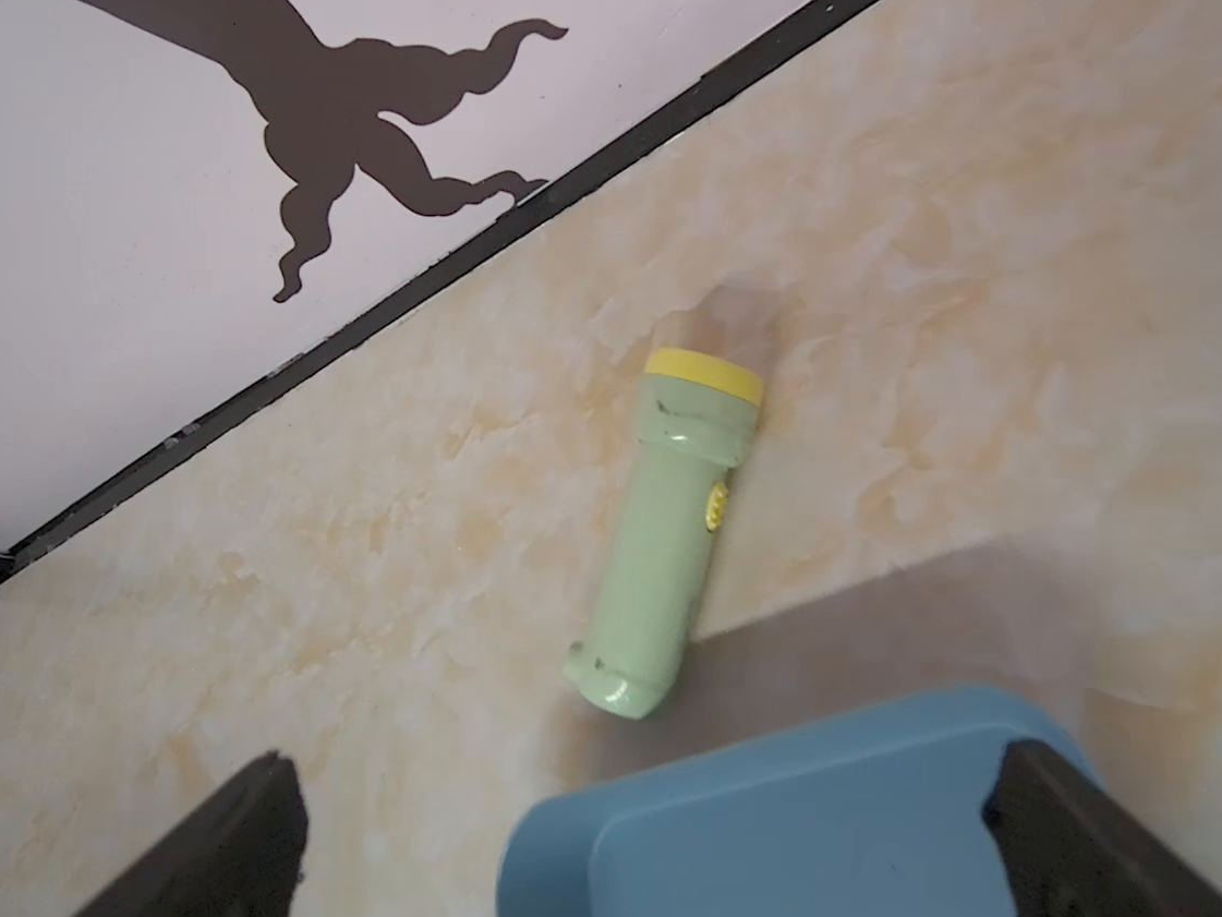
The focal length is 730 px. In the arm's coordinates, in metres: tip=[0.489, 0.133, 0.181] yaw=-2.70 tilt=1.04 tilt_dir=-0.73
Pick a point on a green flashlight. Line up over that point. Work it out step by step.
Green flashlight: pixel (701, 397)
Going straight down, the gripper lands at: (949, 783)
Error right in the picture ≈ -0.058 m
Error up in the picture ≈ 0.115 m
Picture right, in the arm's axes = (cos(yaw), sin(yaw)) = (cos(-2.70), sin(-2.70)) = (-0.904, -0.427)
Picture up, in the arm's axes = (-sin(yaw), cos(yaw)) = (0.427, -0.904)
Move = error right × picture right + error up × picture up = -0.058 × (-0.904, -0.427) + 0.115 × (0.427, -0.904) = (0.102, -0.079) m
New position = tip + move = (0.489, 0.133) + (0.102, -0.079) = (0.591, 0.054) m
Length of the move = √(0.102² + (-0.079)²) = 0.129 m
Lined up before the move (within 0.02 m)? 0.129 ≥ 0.02, so no
